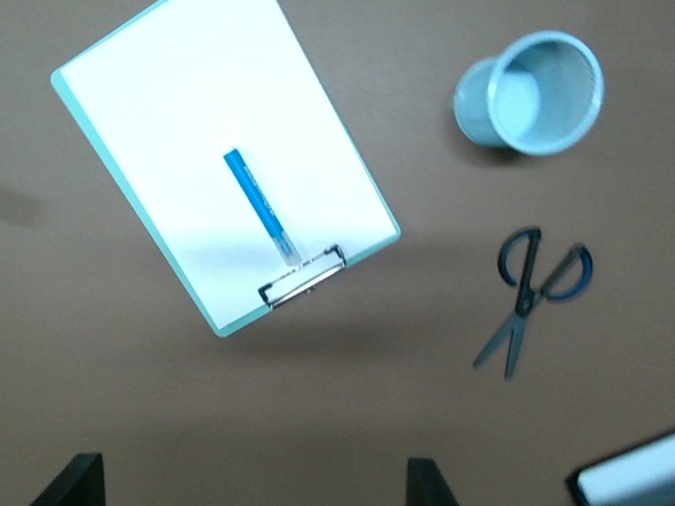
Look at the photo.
Turn this photo upside down. Is the gripper then to the right or left of the blue marker near (235, 163)? Format: JSON
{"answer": "left"}
Scanning the image from right to left, would you reach the blue marker near (235, 163) after or before the gripper? Format: JSON
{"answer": "after"}
In a horizontally flipped print of this photo, which half, right or left, should you tell a friend to check for the part of the clipboard near (206, 79)? Format: JSON
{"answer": "right"}
